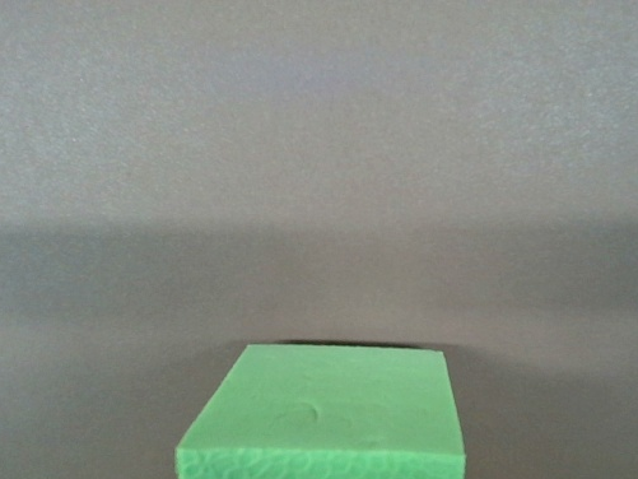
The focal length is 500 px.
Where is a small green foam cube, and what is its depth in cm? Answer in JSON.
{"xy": [333, 440], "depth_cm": 10.1}
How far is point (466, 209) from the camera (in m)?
0.155
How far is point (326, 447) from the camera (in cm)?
9.8
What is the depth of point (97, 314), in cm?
16.2
